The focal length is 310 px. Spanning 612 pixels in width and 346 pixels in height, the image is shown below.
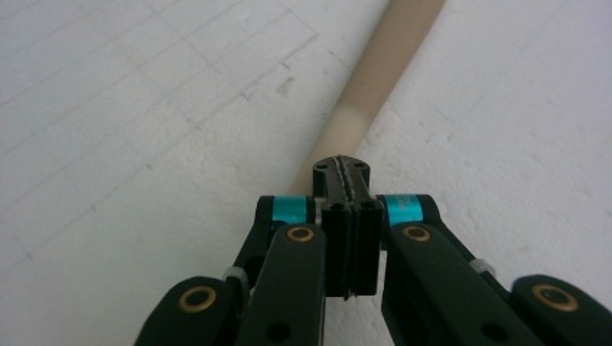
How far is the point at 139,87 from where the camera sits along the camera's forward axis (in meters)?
0.131

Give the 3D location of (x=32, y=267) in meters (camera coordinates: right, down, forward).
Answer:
(-0.090, 0.031, 0.103)

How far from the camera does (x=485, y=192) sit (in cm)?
12.8

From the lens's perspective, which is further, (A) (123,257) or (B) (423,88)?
(B) (423,88)

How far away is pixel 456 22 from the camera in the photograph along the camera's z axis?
159mm

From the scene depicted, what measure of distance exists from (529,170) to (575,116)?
41mm

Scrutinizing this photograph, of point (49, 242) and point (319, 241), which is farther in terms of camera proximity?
point (49, 242)

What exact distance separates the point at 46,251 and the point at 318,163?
0.316ft

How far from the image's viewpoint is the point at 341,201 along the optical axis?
8.0cm

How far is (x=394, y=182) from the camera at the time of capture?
126mm

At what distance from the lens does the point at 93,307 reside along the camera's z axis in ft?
0.327

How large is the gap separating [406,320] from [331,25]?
13.4cm

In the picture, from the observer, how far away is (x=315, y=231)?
73mm

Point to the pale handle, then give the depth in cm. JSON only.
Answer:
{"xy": [376, 80], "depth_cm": 13.5}

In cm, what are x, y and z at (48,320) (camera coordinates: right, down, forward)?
(-8.0, 4.6, 9.8)

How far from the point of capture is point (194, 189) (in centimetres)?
11.8

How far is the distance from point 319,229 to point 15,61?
149 millimetres
